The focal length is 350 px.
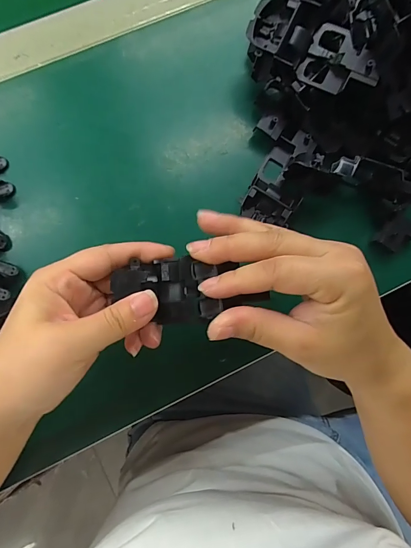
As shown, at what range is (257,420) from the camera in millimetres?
403

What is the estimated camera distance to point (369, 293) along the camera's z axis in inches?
7.22

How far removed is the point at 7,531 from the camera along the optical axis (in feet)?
3.094

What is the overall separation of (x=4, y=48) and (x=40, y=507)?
1.103 m

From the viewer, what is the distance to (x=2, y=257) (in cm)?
27.8

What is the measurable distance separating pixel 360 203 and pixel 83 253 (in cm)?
23.2

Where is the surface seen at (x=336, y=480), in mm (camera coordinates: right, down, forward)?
(129, 204, 342)

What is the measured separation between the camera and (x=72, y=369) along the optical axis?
183 mm

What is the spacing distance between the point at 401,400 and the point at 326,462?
7.35 inches

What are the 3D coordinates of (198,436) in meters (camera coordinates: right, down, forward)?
(-0.008, 0.186, 0.397)

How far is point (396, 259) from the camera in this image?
0.298 m

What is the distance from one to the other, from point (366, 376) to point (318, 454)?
21.2cm

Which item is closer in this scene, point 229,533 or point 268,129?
point 229,533

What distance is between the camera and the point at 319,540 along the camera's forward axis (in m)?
0.228

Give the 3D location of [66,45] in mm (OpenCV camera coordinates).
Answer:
(-117, -193, 294)

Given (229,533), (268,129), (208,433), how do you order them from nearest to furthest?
(229,533) → (268,129) → (208,433)

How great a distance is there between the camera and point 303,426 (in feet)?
1.345

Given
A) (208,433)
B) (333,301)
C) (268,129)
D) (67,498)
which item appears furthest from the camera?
(67,498)

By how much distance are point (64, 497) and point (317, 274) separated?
43.22 inches

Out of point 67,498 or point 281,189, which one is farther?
point 67,498

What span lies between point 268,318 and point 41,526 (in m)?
1.127

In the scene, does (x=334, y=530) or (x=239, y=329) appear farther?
(x=334, y=530)

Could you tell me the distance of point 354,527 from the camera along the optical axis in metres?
0.250
